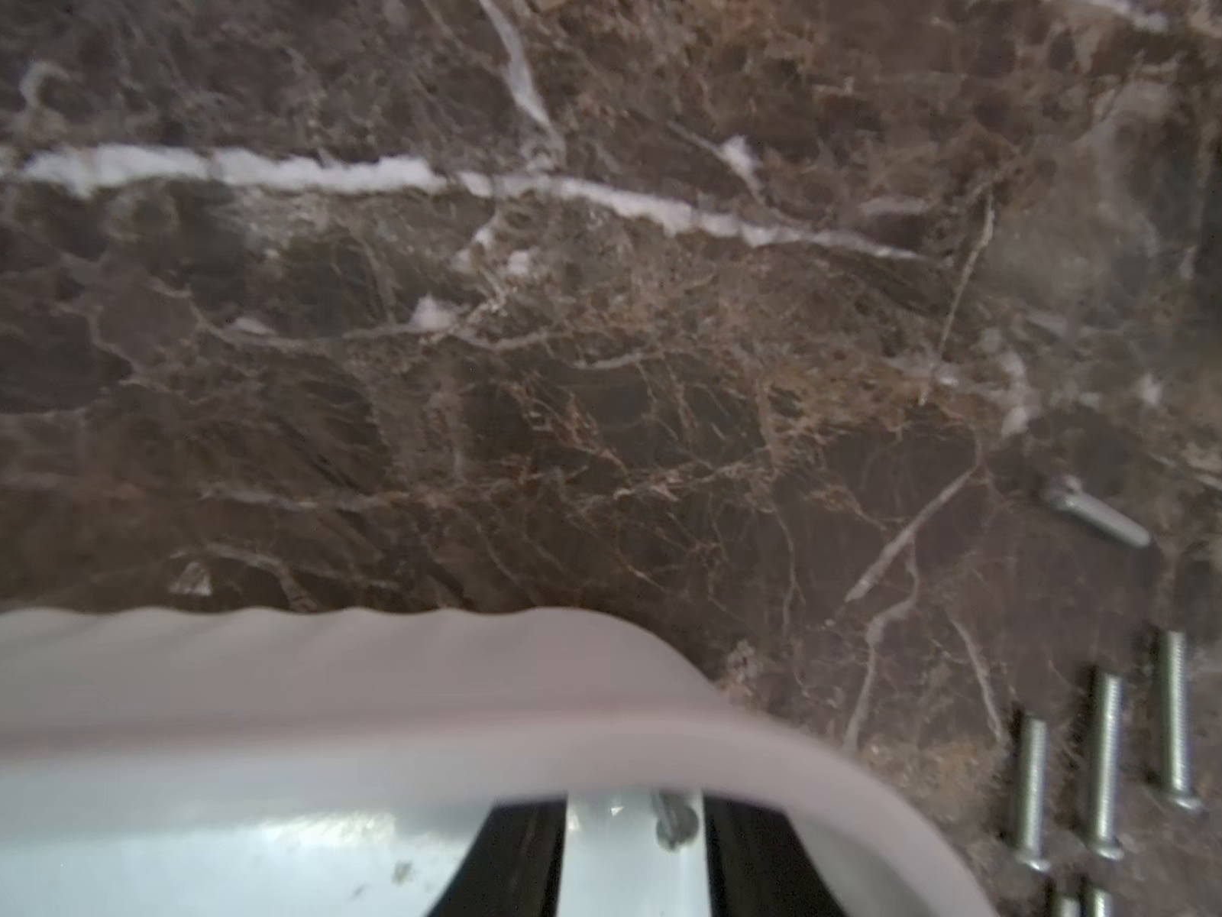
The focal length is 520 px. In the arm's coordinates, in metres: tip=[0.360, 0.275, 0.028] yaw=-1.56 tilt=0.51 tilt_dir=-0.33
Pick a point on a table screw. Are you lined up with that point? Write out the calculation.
Table screw: at (1171, 651)
Going straight down, the gripper lands at: (618, 713)
Error right in the image ≈ 0.150 m
Error up in the image ≈ 0.004 m
Image right, in the arm's axes = (cos(yaw), sin(yaw)) = (cos(-1.56), sin(-1.56)) = (0.011, -1.000)
Image up, in the arm's axes = (-sin(yaw), cos(yaw)) = (1.000, 0.011)
Move = error right × image right + error up × image up = 0.150 × (0.011, -1.000) + 0.004 × (1.000, 0.011) = (0.006, -0.150) m
Target = tip + move = (0.360, 0.275) + (0.006, -0.150) = (0.366, 0.125) m
Length of the move = √(0.006² + (-0.150)²) = 0.150 m
Lined up (within 0.02 m)? 0.150 ≥ 0.02, so no
